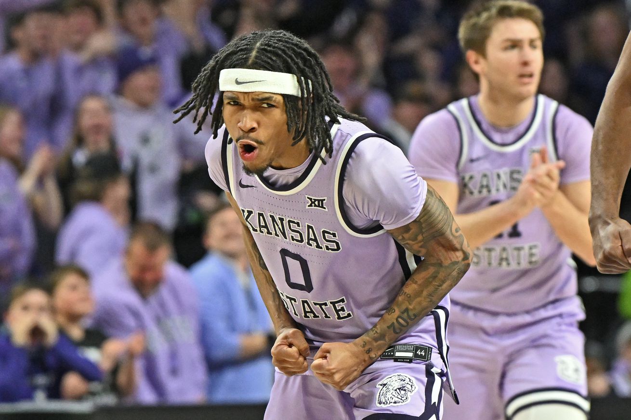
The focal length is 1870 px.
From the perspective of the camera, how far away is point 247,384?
44.0 ft

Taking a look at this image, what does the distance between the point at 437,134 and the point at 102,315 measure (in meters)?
5.07

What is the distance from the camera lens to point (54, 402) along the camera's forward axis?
39.0 ft

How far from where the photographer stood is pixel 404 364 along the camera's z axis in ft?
21.2

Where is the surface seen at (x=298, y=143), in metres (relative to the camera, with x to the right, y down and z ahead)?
(-0.06, -0.23, 6.36)

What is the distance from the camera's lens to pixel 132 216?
15234mm

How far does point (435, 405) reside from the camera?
6277mm

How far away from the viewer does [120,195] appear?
14.8 m

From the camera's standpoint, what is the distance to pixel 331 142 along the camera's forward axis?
628 cm

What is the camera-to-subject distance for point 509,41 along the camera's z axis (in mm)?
8797

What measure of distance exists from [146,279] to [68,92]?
10.7ft

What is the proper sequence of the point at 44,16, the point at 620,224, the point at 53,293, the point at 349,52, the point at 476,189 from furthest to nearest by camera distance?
1. the point at 349,52
2. the point at 44,16
3. the point at 53,293
4. the point at 476,189
5. the point at 620,224

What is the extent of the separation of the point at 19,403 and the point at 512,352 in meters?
4.44

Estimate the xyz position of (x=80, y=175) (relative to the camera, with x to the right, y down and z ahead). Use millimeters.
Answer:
(-1860, -275, 14805)

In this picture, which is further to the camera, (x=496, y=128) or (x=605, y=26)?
(x=605, y=26)

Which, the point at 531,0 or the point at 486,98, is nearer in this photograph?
the point at 486,98

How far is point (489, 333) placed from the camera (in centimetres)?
866

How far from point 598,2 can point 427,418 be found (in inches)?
576

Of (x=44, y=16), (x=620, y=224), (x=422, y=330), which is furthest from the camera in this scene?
(x=44, y=16)

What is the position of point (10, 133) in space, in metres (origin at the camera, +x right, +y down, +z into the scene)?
(-2.42, -0.60, 14.84)

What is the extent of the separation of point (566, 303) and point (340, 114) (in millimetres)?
2516

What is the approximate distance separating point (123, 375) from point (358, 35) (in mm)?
7762

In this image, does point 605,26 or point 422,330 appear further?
point 605,26
